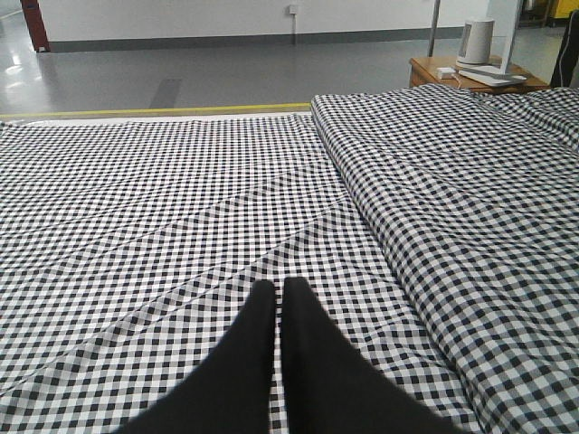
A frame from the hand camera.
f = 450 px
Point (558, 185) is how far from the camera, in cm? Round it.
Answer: I'd estimate 85 centimetres.
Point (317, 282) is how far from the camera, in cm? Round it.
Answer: I'd estimate 78 centimetres.
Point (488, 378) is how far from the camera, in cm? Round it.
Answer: I'd estimate 53 centimetres.
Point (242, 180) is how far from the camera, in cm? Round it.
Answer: I'd estimate 110 centimetres.
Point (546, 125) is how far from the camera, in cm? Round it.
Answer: I'd estimate 121 centimetres.
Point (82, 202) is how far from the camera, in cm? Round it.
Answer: I'd estimate 102 centimetres.
